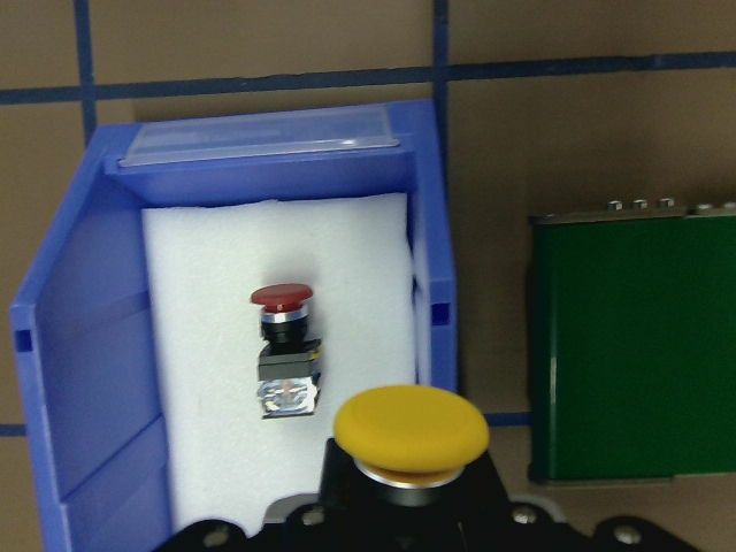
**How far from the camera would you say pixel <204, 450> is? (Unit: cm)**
Approx. 35.8 cm

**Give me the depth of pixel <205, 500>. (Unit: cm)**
Approx. 36.2 cm

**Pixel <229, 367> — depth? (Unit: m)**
Approx. 0.351 m

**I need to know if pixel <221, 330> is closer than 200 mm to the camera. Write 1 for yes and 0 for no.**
0

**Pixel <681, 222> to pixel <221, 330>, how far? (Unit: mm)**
Approx. 281 mm

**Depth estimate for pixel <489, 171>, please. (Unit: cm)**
Approx. 36.0 cm

